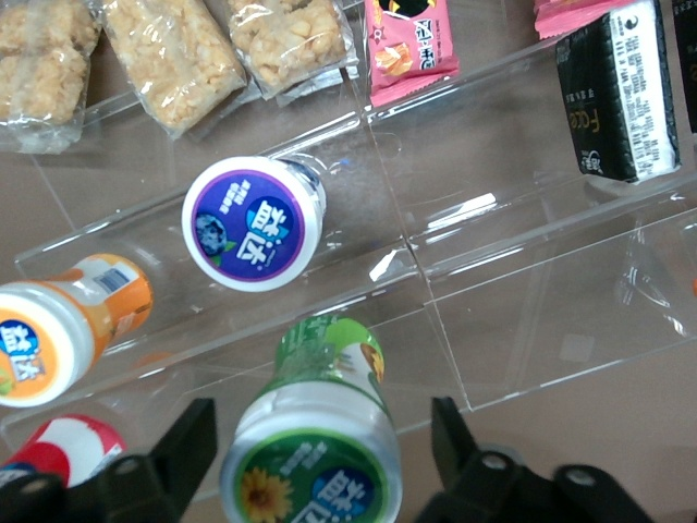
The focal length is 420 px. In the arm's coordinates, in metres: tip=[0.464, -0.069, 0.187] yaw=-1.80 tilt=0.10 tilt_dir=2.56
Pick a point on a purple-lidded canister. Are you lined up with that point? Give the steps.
Purple-lidded canister: at (254, 222)
Spot straight below the gripper: (326, 406)
Offset right in the picture ≈ -0.030 m
Offset up in the picture ≈ 0.066 m
Picture right, in the arm's axes = (cos(yaw), sin(yaw)) = (cos(-1.80), sin(-1.80)) = (-0.227, -0.974)
Picture up, in the arm's axes = (-sin(yaw), cos(yaw)) = (0.974, -0.227)
Move = offset right · picture right + offset up · picture up = -0.030 · (-0.227, -0.974) + 0.066 · (0.974, -0.227) = (0.071, 0.014) m
Target = tip + move = (0.464, -0.069) + (0.071, 0.014) = (0.535, -0.055) m
Length of the move = √(0.071² + 0.014²) = 0.072 m
Lined up (within 0.02 m)? 0.072 ≥ 0.02, so no
